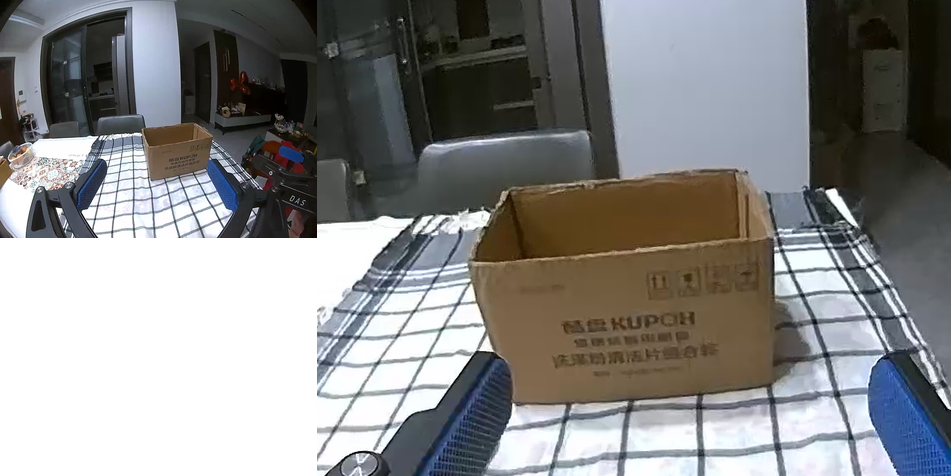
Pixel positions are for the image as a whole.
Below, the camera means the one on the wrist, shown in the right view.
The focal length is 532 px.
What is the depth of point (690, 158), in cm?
164.5
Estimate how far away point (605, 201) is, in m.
0.514
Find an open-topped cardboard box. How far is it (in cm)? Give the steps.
Position in the image: (630, 304)
Endpoints: (476, 302), (774, 275)
Apparent size = sqrt((774 - 476)^2 + (302 - 275)^2) = 299 px
Physical size: about 23.1 cm
Depth = focal length * physical size / apparent size = 532 * 23.1 / 299 = 41.1 cm
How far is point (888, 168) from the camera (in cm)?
297.5
